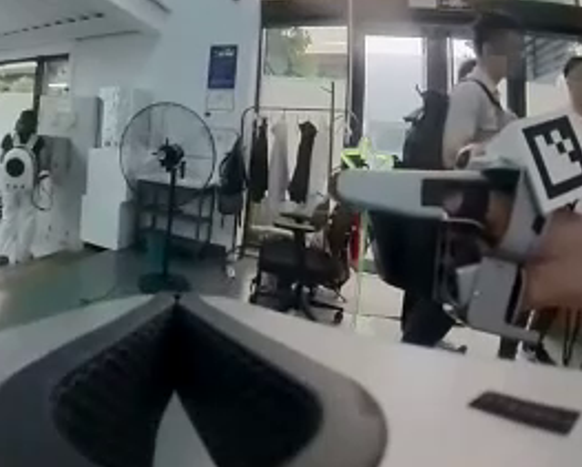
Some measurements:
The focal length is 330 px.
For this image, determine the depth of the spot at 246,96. Approximately 3.05 m.
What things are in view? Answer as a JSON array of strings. ["standing fan", "clothes rack", "hanging clothes", "office chair", "people", "backpack", "white robot", "black-and-white square marker", "gripper", "white tabletop", "small dark flat object"]
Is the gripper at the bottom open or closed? Closed, or nearly so
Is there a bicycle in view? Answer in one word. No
